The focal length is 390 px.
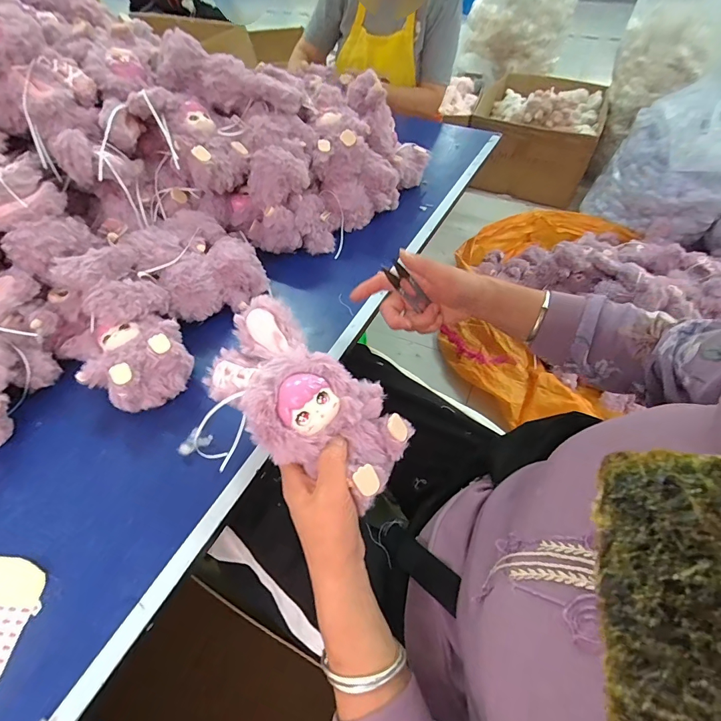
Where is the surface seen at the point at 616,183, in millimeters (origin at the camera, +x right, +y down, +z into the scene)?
(893, -618, 1360)

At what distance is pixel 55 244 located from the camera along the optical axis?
49.0 cm

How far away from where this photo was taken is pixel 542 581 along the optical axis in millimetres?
244

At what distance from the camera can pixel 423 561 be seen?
0.409m

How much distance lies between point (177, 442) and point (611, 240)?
1519 mm

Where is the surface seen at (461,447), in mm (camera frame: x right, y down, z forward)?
(140, 121, 539)

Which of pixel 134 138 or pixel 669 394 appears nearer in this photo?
pixel 669 394

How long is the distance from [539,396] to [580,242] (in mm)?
554

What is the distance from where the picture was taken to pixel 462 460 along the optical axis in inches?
21.27

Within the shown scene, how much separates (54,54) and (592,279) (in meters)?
1.261

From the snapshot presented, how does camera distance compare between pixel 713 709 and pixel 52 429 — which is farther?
pixel 52 429

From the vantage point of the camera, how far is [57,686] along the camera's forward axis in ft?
1.046

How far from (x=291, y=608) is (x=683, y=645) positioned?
46.8 cm

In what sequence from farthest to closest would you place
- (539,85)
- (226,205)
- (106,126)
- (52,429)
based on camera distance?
(539,85), (226,205), (106,126), (52,429)

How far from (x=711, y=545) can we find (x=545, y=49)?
244.8 centimetres

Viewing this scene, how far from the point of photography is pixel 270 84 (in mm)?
574

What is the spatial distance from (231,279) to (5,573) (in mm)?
391

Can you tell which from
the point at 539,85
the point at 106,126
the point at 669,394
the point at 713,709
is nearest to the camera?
the point at 713,709

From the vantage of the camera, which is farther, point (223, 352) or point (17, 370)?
point (17, 370)

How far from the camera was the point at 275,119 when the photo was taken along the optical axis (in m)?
0.588

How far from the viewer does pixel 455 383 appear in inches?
41.11

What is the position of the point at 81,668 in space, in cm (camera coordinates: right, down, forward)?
(-23.3, 25.7, 32.5)

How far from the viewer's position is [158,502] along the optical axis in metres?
0.408
